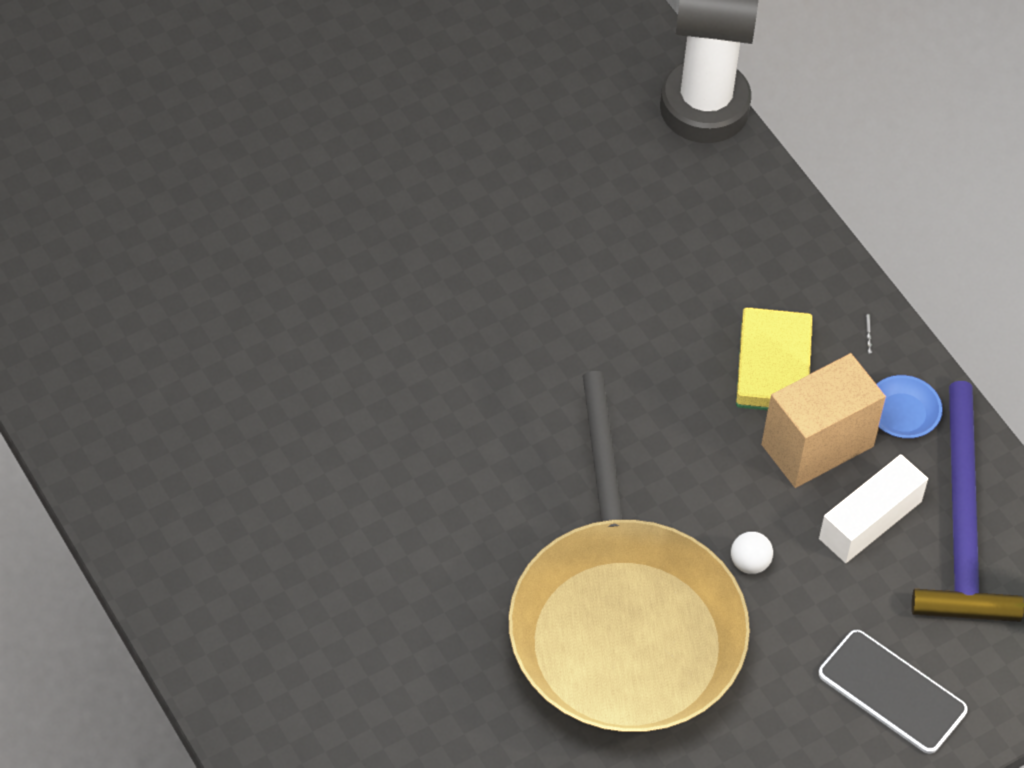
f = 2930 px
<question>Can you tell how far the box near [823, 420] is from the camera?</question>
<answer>2.99 meters</answer>
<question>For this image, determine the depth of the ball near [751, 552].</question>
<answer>2.97 meters</answer>
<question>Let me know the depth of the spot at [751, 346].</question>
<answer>3.13 meters</answer>
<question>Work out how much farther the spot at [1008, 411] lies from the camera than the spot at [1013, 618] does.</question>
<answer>1.08 meters</answer>
